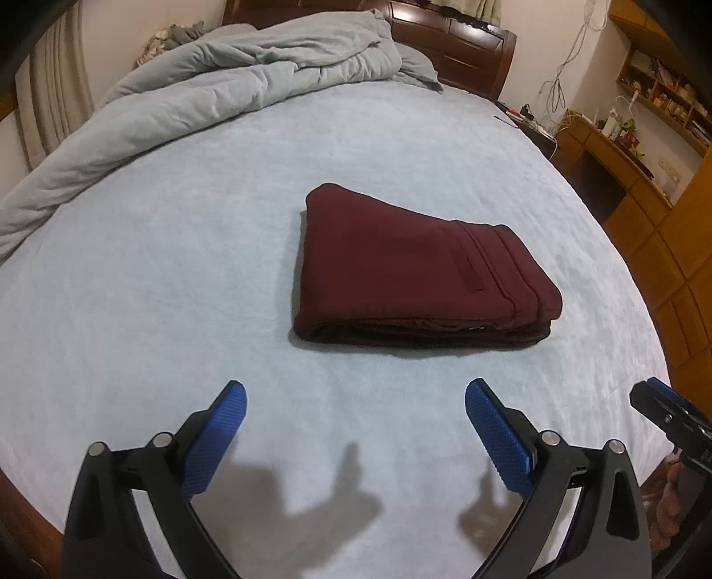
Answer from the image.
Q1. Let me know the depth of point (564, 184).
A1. That's 721 millimetres.

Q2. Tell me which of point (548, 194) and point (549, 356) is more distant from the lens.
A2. point (548, 194)

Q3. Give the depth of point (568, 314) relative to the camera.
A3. That's 353 millimetres.

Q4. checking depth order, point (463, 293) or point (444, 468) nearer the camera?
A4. Point (444, 468) sits closer.

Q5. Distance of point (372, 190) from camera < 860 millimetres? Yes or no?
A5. yes

